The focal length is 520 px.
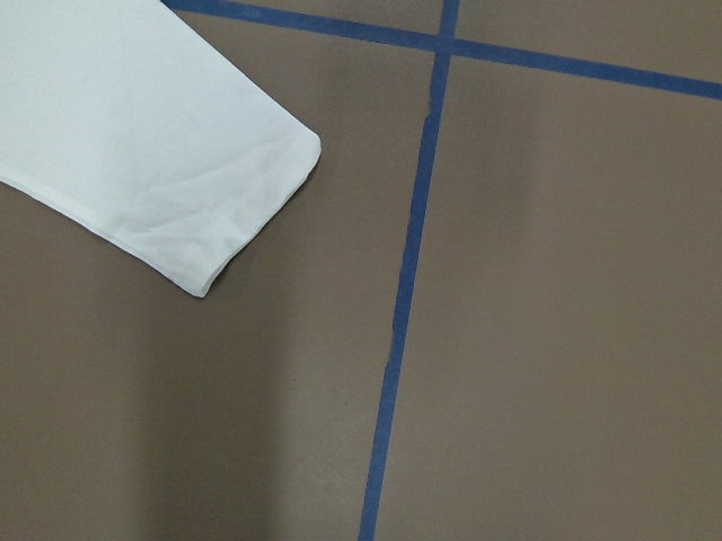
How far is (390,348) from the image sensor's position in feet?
1.091

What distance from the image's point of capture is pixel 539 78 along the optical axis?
1.071 feet

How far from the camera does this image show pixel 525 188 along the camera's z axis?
1.083 ft

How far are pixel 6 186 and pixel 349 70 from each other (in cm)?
22.4

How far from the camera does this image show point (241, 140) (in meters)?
0.322

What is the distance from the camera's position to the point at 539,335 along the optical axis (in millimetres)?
335

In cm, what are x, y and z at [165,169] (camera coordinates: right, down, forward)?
(-12.1, -6.1, 32.2)

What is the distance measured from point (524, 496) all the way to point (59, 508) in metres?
0.299

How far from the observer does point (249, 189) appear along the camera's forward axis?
323 mm

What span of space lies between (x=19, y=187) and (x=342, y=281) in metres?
0.206

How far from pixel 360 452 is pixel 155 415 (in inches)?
5.22

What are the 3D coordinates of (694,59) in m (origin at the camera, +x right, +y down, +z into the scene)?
(0.210, -0.133, 0.328)

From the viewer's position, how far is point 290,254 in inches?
12.92

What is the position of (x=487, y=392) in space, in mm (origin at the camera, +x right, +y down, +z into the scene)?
(81, 80, 336)

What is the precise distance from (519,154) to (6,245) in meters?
0.325

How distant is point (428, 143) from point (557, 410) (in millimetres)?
191

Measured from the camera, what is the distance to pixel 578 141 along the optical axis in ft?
1.080

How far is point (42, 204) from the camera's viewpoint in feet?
1.056
